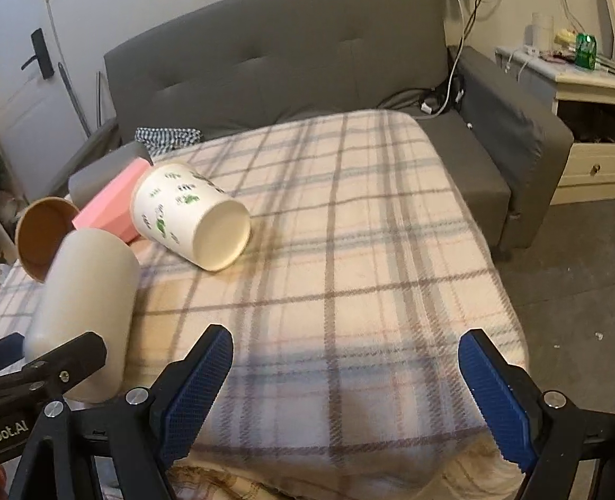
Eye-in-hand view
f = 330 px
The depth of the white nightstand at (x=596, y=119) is 73cm.
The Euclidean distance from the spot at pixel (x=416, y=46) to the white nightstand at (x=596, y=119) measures 71cm.
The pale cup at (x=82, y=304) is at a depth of 16cm.
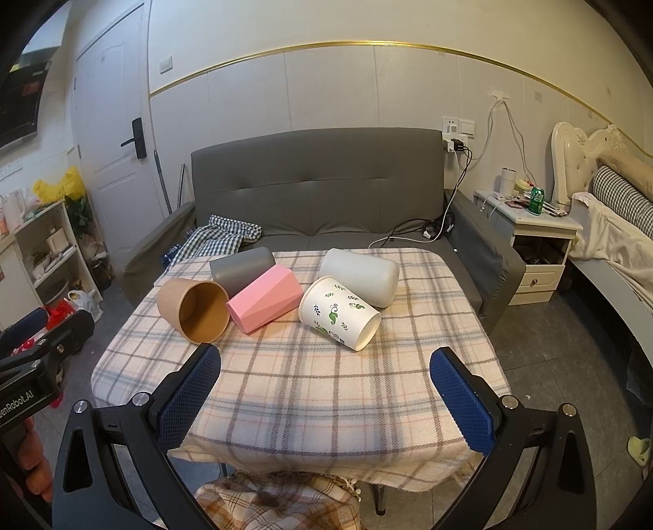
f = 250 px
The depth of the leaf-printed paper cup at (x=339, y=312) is 28cm.
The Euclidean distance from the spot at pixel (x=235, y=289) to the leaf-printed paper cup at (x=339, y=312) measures 18cm.
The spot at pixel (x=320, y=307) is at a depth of 29cm.
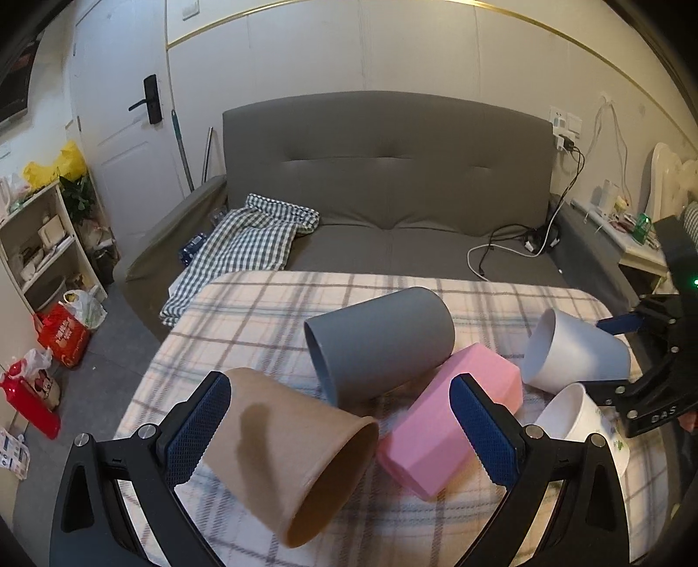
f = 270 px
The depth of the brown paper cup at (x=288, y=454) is 10cm.
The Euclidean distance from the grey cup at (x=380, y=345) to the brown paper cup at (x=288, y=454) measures 9cm.
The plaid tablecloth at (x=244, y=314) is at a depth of 28cm.
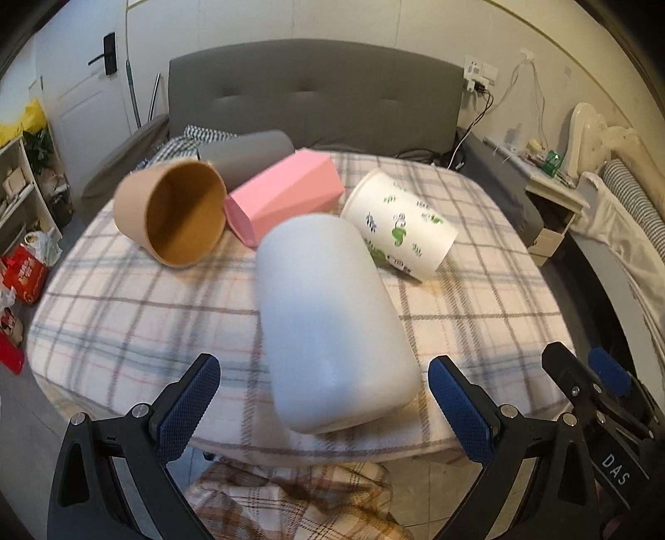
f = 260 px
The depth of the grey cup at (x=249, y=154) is 23cm.
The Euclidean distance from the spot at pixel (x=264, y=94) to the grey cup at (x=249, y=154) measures 76cm.
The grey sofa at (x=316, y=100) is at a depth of 74cm.
